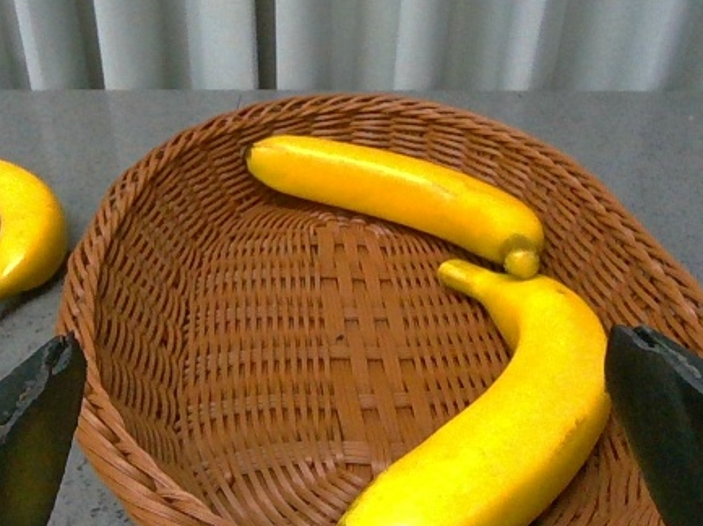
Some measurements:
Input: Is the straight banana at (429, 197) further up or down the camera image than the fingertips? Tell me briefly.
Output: In the camera image, the straight banana at (429, 197) appears further up.
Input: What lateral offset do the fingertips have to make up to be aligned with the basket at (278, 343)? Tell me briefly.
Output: Close to 0.6 cm to the left.
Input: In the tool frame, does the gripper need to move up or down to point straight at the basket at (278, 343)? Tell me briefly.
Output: The gripper should go down.
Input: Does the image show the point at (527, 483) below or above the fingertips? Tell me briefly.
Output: In the image, the point at (527, 483) is below the fingertips.
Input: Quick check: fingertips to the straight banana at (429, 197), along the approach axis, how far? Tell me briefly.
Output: Close to 24.2 cm.
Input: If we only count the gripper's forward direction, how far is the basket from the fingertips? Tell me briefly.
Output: I'd say 16.2 cm.
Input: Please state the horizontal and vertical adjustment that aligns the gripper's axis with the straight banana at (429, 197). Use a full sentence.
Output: Move the gripper 7.9 cm to the right and 11.1 cm down.
